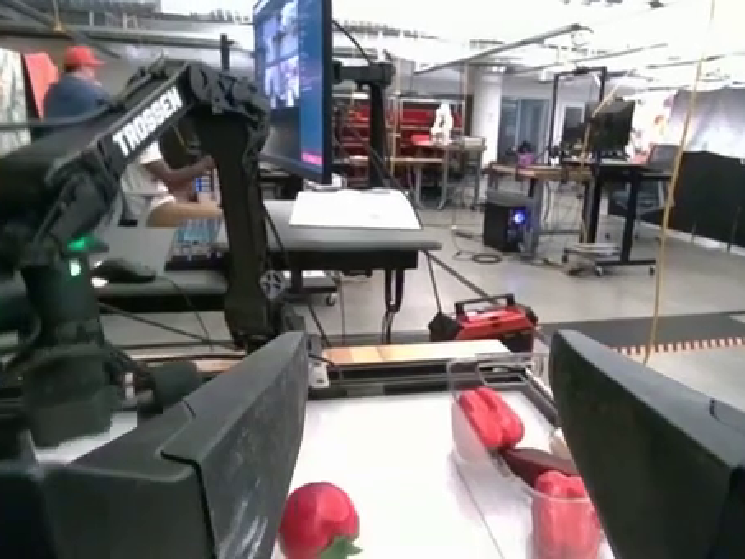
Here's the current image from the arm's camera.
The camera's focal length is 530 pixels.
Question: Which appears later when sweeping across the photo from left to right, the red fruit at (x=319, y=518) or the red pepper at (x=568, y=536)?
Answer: The red pepper.

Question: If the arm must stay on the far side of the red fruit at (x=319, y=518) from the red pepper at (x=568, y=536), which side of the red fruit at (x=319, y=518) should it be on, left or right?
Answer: Left.

